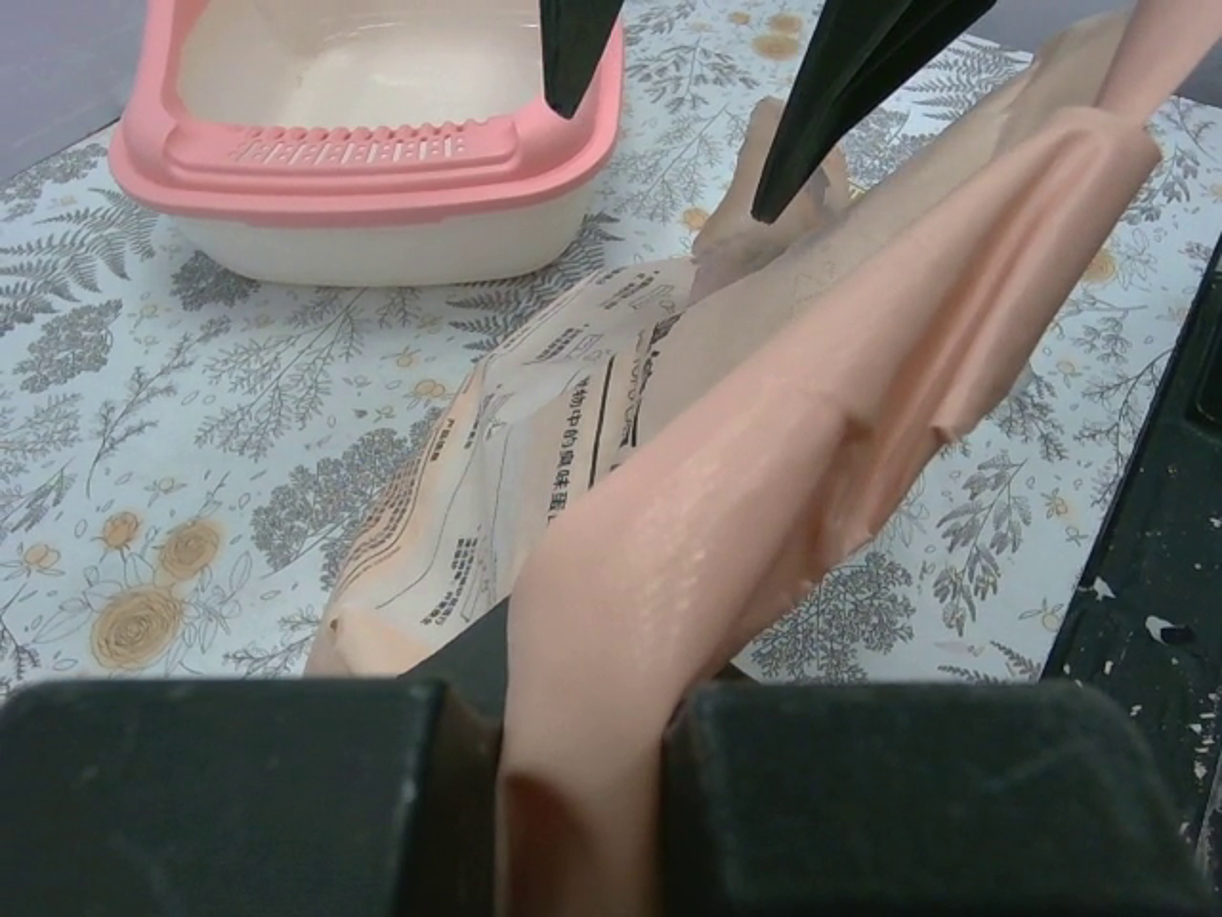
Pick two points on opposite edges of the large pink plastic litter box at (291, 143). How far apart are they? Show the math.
Physical size ≈ 26.9 cm
Edges: (113, 143), (613, 143)
Size in the image = 613 - 113 = 500 px
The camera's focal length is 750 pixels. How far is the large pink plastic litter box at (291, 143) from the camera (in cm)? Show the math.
Depth = focal length · physical size / size in the image = 750 · 26.9 / 500 = 40.4 cm
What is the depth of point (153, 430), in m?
0.40
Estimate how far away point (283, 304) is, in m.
0.45
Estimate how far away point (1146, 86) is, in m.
0.09
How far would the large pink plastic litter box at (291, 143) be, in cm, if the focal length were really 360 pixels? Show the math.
Depth = focal length · physical size / size in the image = 360 · 26.9 / 500 = 19.4 cm
